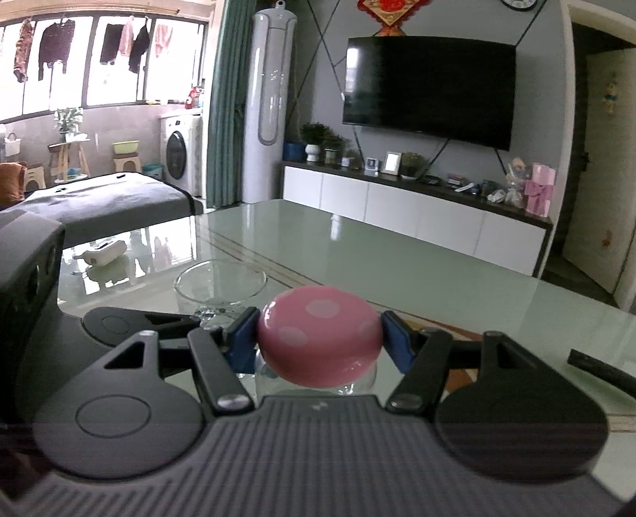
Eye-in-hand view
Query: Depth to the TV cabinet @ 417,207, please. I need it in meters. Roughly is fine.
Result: Roughly 1.69 m from the viewpoint.
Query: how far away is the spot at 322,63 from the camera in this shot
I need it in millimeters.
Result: I'd say 2381 mm.
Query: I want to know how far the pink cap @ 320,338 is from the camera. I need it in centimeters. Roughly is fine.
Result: Looks like 11 cm.
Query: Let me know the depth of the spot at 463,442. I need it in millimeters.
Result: The depth is 44 mm.
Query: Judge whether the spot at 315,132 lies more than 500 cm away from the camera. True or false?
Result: False
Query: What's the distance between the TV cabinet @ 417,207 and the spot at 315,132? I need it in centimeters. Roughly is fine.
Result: My estimate is 124 cm.
